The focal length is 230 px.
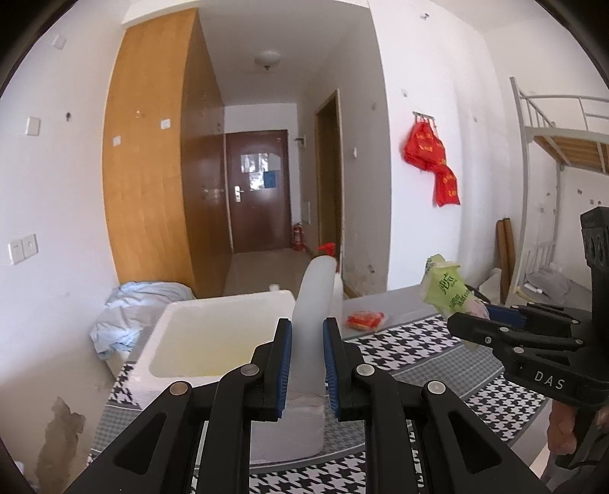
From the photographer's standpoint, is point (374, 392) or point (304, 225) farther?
point (304, 225)

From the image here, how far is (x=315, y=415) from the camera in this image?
0.189m

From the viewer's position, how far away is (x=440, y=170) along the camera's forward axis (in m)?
1.295

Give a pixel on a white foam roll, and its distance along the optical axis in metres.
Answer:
(310, 323), 0.132 metres

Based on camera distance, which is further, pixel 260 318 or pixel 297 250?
pixel 297 250

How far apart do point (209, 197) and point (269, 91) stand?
6.808ft

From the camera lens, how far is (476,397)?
0.257 meters

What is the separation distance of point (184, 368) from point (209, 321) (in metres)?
0.076

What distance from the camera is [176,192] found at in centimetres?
116.5

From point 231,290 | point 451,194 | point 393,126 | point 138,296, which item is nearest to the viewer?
point 138,296

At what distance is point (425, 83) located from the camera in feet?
3.791

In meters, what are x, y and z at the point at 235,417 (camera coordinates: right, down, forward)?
(-0.021, 0.045, 0.056)

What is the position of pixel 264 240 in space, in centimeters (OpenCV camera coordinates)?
(-69.6, -40.6, 389.1)

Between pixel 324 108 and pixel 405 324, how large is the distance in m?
2.529

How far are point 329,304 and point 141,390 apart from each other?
17.1 centimetres

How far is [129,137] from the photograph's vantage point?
3.147 ft

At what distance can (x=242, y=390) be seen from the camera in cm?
6.8

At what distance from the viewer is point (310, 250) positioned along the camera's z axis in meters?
3.515
